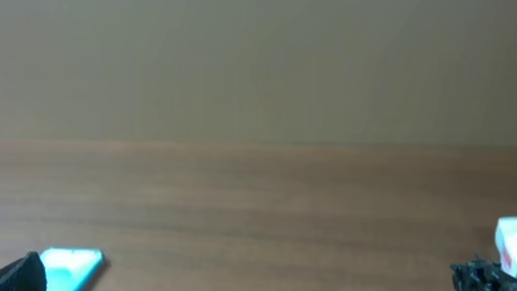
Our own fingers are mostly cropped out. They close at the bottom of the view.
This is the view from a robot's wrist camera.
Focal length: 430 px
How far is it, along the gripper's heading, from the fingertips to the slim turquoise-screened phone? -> About 244 mm
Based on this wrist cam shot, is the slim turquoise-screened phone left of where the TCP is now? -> Yes
